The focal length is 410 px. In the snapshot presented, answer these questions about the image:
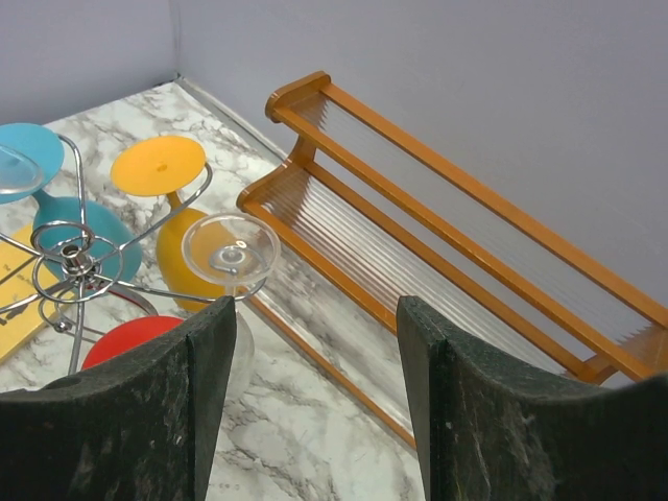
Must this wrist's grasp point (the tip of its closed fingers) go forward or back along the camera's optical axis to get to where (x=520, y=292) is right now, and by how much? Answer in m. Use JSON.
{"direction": "forward", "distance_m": 0.246}

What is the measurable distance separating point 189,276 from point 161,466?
332 mm

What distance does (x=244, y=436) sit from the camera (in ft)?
1.756

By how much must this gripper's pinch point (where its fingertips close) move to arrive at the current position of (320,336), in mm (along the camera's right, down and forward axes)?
(-17, 113, 491)

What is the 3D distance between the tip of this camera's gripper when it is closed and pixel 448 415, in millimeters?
70

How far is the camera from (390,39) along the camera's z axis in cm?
57.8

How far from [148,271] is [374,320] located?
14.50 inches

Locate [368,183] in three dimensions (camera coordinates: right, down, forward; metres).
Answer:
(0.035, -0.074, 0.440)

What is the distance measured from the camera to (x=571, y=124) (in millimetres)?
481

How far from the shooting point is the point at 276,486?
0.509m

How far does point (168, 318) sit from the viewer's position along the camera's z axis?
0.859ft

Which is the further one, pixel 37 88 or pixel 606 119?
pixel 37 88

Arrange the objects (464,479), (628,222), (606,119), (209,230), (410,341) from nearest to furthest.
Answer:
(464,479) → (410,341) → (209,230) → (606,119) → (628,222)

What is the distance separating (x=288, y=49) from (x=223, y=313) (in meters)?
0.696

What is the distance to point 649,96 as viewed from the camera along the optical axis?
1.376 ft

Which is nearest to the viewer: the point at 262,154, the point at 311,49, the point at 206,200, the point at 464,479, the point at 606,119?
the point at 464,479

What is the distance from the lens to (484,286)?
1.838 feet

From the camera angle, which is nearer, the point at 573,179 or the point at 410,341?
the point at 410,341

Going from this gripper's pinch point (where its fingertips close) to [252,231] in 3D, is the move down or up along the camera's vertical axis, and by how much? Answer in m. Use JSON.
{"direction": "up", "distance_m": 0.034}

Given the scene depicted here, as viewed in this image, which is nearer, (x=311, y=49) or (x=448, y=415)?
(x=448, y=415)

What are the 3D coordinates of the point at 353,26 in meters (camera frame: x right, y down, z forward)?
(0.026, -0.335, 0.606)

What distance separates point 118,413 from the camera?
0.216 feet

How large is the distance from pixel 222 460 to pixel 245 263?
1.127 feet

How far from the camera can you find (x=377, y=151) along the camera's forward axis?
0.519 metres

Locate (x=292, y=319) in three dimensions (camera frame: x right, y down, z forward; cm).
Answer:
(-6.8, 10.6, 64.8)

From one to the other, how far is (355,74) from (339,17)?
84 mm

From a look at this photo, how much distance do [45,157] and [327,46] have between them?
48.3cm
